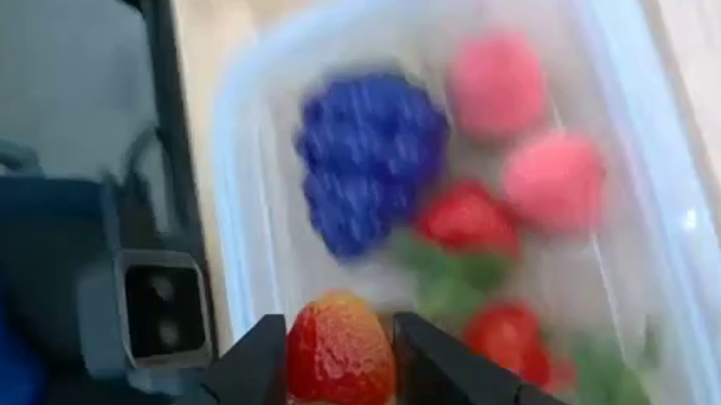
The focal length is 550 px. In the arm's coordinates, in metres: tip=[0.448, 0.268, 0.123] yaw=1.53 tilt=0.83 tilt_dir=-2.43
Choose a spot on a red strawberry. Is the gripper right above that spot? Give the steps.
Red strawberry: at (338, 355)
Where the gripper would land: (342, 337)
Error right in the image ≈ 0.003 m
Error up in the image ≈ -0.004 m
Image right, in the arm's axes = (cos(yaw), sin(yaw)) = (cos(1.53), sin(1.53)) = (0.041, 0.999)
Image up, in the arm's axes = (-sin(yaw), cos(yaw)) = (-0.999, 0.041)
Move = error right × image right + error up × image up = 0.003 × (0.041, 0.999) + (-0.004) × (-0.999, 0.041) = (0.004, 0.003) m
New position = tip + move = (0.448, 0.268) + (0.004, 0.003) = (0.452, 0.271) m
Distance to move = √(0.004² + 0.003²) = 0.005 m
Lined up (within 0.02 m)? 0.005 < 0.02, so yes
